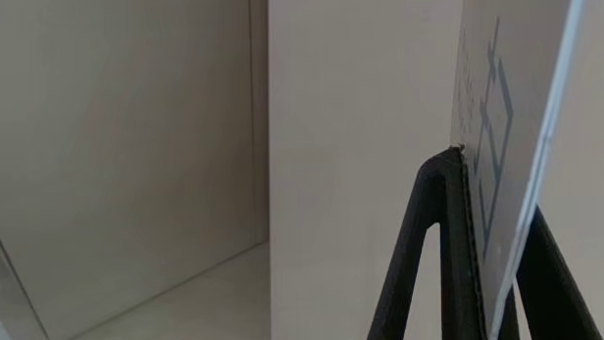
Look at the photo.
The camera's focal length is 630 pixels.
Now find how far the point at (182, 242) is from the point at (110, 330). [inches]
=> Somewhere around 7.4 inches.
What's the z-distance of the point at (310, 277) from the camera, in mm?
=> About 653 millimetres.
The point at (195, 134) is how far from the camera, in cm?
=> Maybe 105.6 centimetres.
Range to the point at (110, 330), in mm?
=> The depth is 1122 millimetres.
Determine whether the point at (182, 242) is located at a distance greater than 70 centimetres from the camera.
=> yes
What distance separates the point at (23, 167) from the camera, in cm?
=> 89.8 centimetres or so.
